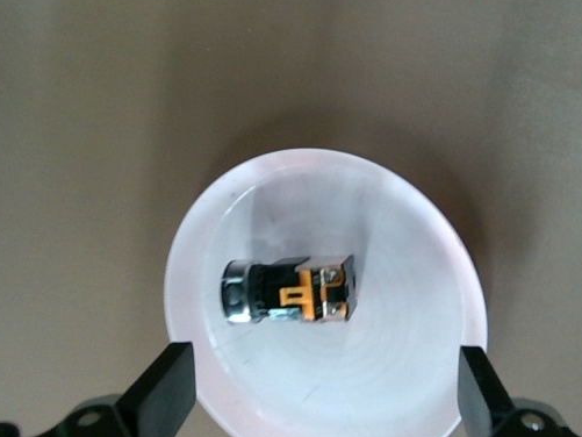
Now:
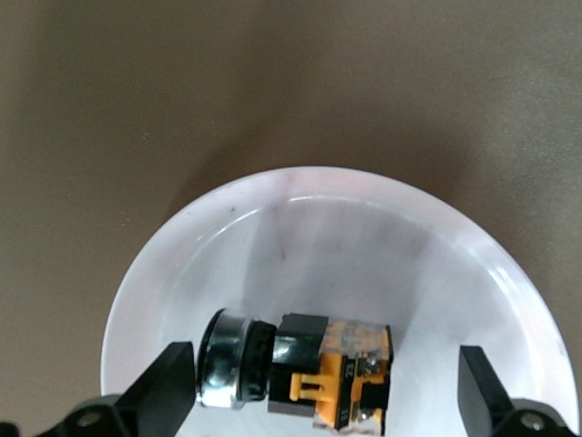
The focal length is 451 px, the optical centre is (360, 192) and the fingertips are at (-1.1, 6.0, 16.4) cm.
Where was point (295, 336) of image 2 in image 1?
[281, 266]
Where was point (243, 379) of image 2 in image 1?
[251, 299]
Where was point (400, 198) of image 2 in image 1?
[339, 163]
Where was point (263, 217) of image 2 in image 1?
[254, 196]
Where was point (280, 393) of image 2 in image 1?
[275, 303]
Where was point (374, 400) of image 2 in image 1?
[337, 297]
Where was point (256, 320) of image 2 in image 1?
[254, 263]
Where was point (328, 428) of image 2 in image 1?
[310, 321]
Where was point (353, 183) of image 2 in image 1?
[309, 158]
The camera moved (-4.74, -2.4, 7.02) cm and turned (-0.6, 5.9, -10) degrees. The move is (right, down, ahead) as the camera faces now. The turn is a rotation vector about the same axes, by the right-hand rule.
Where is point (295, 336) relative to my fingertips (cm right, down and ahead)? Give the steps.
In image 1: (281, 266)
Lens distortion: small
Corrected for the turn = (281, 266) rotated by (0.6, -5.9, 10) degrees = (221, 244)
Parallax in y = 244 - 336 = -92 px
Pixels from centre = 244 - 192 = 52 px
Depth = (focal length × move down - pixels from centre × move ahead) / parallax = (451 × (-2.4) - 52 × 7.02) / (-92) = (-1082.4 - 365.04) / (-92) = -1447.44 / (-92) = 15.7 cm
Right of the camera = (x - centre x) × depth / focal length = (295 - 360) × 15.7 / 451 = -2.3 cm
Down from the camera = (y - centre y) × depth / focal length = (336 - 192) × 15.7 / 451 = 5.0 cm
Offset = (right, down, depth) - fingertips = (-2.3, 5.0, 15.7) - (-1.1, 6.0, 16.4) = (-1.2, -1.0, -0.7) cm
Would the fingertips close on that exact spot? maybe
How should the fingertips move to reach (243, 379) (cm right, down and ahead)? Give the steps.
In image 1: (251, 299)
Lens distortion: small
Corrected for the turn = (251, 299) rotated by (0.6, -5.9, 10) degrees = (184, 272)
Parallax in y = 272 - 379 = -107 px
Pixels from centre = 272 - 192 = 80 px
Depth = (focal length × move down - pixels from centre × move ahead) / parallax = (451 × (-2.4) - 80 × 7.02) / (-107) = (-1082.4 - 561.6) / (-107) = -1644 / (-107) = 15.4 cm
Right of the camera = (x - centre x) × depth / focal length = (243 - 360) × 15.4 / 451 = -4.0 cm
Down from the camera = (y - centre y) × depth / focal length = (379 - 192) × 15.4 / 451 = 6.4 cm
Offset = (right, down, depth) - fingertips = (-4.0, 6.4, 15.4) - (-1.1, 6.0, 16.4) = (-2.9, 0.4, -1.0) cm
Would the fingertips close on that exact spot? maybe
